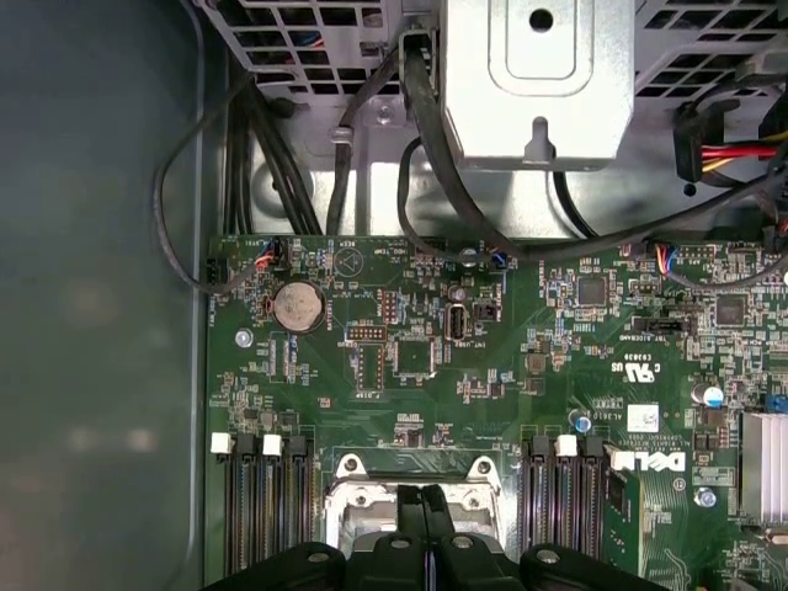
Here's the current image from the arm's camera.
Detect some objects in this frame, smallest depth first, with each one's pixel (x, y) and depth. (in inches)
1. black cable: [419, 91]; 5.3 in
2. black cable: [754, 80]; 7.3 in
3. silver heat sink: [765, 437]; 7.5 in
4. black cable: [374, 84]; 7.6 in
5. black cable: [781, 264]; 7.6 in
6. black USB port: [456, 323]; 7.7 in
7. black RAM slot: [592, 486]; 7.8 in
8. black RAM slot: [566, 520]; 7.9 in
9. black RAM slot: [542, 494]; 7.9 in
10. black RAM slot: [272, 480]; 8.0 in
11. black RAM slot: [260, 495]; 8.0 in
12. black RAM slot: [230, 521]; 8.0 in
13. green motherboard: [596, 405]; 8.0 in
14. black cable: [564, 197]; 8.2 in
15. black cable: [403, 190]; 8.4 in
16. black cable: [281, 152]; 8.4 in
17. black cable: [259, 128]; 8.5 in
18. black cable: [230, 158]; 8.7 in
19. black cable: [244, 172]; 8.8 in

